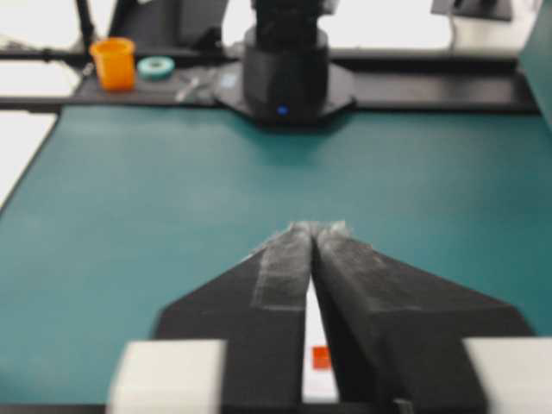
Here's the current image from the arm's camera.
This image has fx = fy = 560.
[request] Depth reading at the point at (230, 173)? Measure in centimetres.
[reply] 66.1
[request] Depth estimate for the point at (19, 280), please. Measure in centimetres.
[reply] 51.7
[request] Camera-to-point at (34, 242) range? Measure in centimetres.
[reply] 55.7
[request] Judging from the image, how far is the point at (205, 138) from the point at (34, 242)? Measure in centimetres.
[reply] 25.5
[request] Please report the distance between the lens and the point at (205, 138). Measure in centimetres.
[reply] 72.0
